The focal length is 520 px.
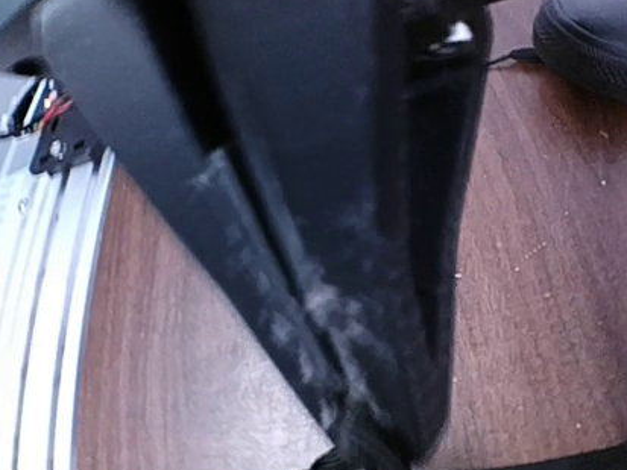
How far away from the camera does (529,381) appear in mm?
176

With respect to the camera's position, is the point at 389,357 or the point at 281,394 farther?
the point at 281,394

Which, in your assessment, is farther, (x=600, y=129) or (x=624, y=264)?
(x=600, y=129)

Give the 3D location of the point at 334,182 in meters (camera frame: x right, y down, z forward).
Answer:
(0.002, -0.005, 0.052)

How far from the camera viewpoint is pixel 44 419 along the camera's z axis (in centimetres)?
24.3

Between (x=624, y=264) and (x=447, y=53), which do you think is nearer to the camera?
(x=447, y=53)

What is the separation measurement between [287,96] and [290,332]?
30 mm

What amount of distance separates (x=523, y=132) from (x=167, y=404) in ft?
0.692

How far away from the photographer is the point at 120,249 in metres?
0.282

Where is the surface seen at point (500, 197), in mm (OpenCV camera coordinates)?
(83, -16, 218)

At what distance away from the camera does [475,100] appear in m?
0.083

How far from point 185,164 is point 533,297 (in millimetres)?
171

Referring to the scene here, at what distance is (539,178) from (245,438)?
0.564 feet

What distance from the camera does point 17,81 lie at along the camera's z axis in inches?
17.63

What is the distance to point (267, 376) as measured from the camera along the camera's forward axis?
0.215 meters

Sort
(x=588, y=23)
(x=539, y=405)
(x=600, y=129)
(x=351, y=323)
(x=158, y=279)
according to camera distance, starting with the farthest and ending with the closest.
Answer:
(x=158, y=279), (x=600, y=129), (x=588, y=23), (x=539, y=405), (x=351, y=323)

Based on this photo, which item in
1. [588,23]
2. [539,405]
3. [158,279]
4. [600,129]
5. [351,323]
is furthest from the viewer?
[158,279]

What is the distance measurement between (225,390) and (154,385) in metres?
0.040

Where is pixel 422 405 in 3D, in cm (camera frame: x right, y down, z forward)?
(1.5, 2.3, 6.7)

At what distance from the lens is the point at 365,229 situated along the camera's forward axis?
0.054 meters

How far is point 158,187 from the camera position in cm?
6.2

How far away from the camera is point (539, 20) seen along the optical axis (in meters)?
0.213

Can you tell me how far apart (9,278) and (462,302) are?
11.14 inches
